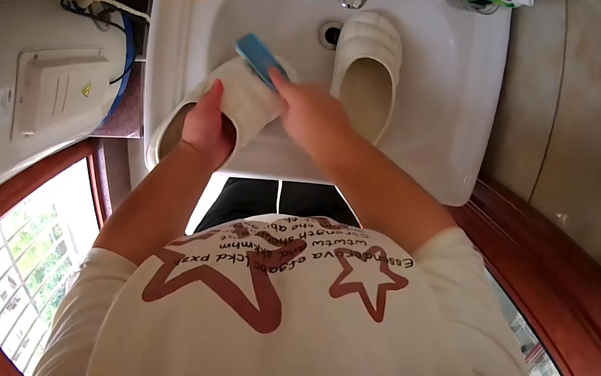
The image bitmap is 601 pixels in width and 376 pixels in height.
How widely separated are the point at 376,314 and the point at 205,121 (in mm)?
320

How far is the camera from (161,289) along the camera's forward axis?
0.202 m

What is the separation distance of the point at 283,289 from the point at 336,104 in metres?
0.246

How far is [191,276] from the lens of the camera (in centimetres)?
21.5

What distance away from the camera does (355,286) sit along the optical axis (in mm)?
217

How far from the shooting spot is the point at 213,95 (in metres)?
0.376

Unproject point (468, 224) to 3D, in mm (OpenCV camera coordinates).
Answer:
(399, 84, 593)

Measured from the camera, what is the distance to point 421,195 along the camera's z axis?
33.7 centimetres

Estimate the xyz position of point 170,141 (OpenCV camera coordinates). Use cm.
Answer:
(-19.4, -7.0, 39.3)

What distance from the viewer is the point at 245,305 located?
8.18 inches

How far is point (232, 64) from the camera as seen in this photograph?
1.347 feet

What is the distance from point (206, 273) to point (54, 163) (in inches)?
42.00

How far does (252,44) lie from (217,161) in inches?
7.49

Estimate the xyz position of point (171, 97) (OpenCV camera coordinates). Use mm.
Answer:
(-209, -149, 416)

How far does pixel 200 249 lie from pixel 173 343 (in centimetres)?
9.9

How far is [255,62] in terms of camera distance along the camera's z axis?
404 millimetres

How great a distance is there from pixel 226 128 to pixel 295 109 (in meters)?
0.104

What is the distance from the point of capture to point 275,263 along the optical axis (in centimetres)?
26.2
